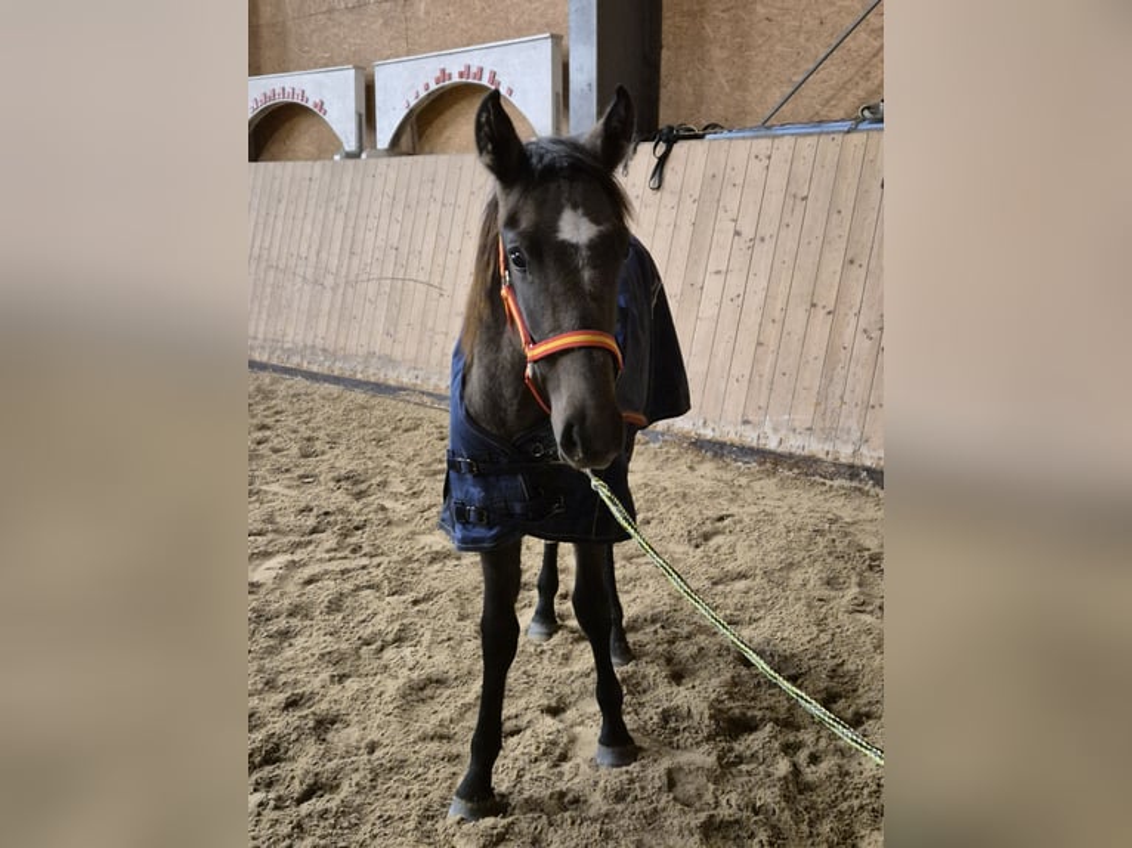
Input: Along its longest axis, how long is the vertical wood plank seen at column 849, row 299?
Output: Roughly 1.43 m.
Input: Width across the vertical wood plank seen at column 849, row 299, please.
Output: Roughly 0.10 m.
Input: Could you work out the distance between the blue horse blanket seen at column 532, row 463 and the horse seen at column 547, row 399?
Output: Roughly 0.17 m.
